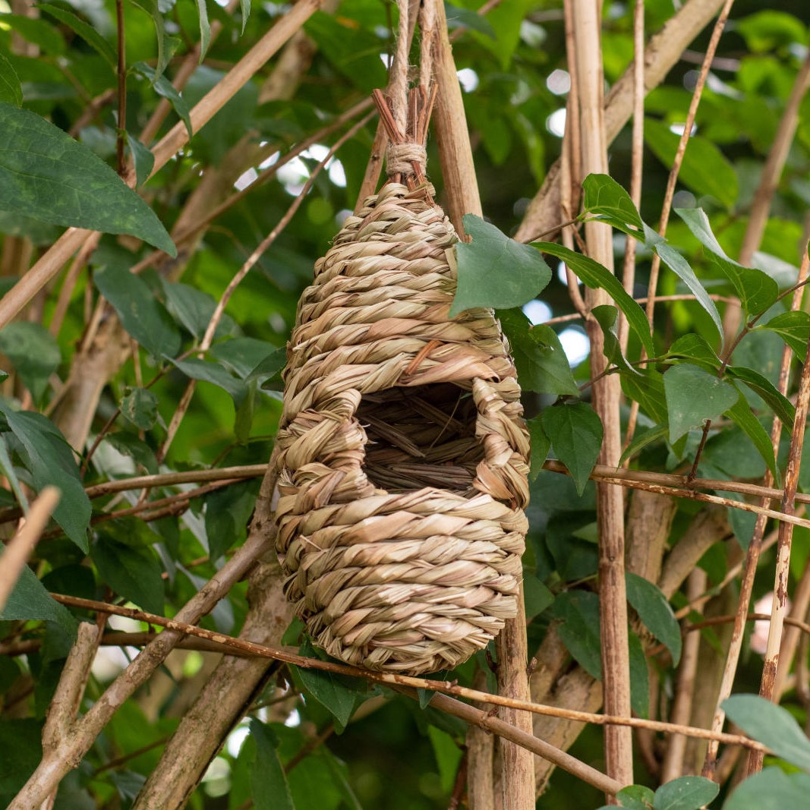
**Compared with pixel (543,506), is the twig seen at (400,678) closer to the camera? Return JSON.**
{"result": true}

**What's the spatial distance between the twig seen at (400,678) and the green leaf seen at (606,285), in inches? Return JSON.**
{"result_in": 7.1}

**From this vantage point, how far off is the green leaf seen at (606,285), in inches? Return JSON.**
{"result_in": 23.2}

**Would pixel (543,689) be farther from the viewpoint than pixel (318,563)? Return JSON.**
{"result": true}

